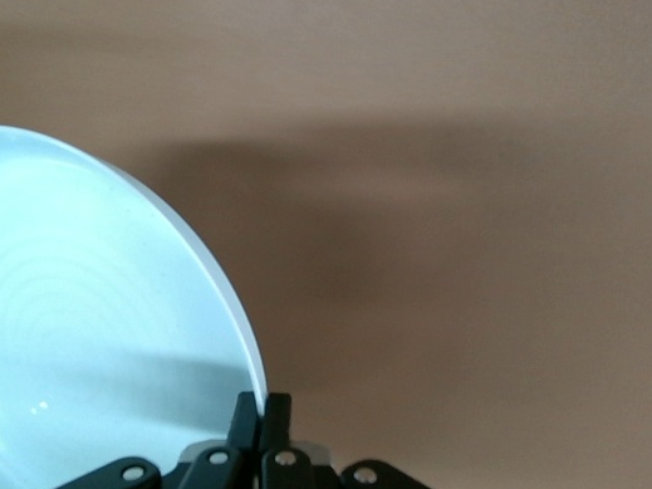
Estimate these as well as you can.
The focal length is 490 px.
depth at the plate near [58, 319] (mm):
189
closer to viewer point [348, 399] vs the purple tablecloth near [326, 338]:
Not in the image
